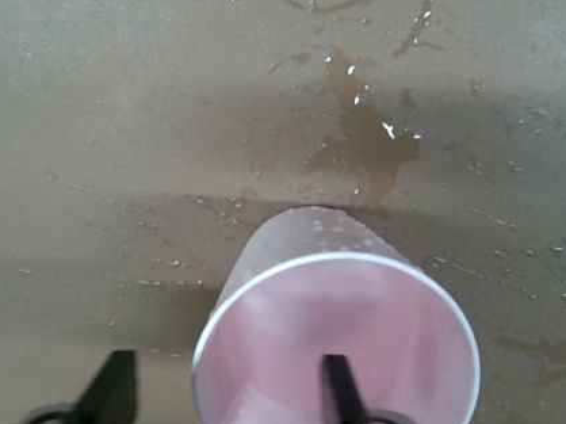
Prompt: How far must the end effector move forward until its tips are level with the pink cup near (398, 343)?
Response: Roughly 18 millimetres.

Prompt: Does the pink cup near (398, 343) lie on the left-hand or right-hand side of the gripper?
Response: My answer: right.

